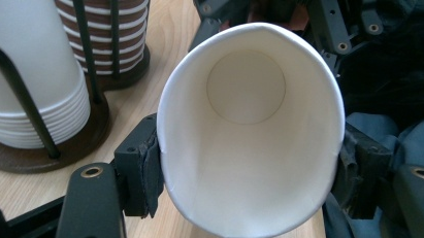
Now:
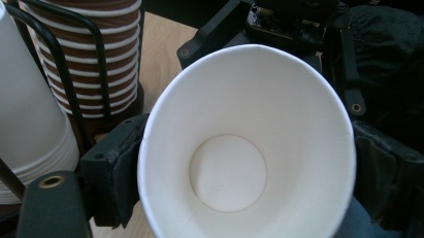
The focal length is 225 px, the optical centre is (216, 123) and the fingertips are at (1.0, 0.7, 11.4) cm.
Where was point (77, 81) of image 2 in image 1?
[91, 34]
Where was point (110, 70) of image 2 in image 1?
[122, 24]
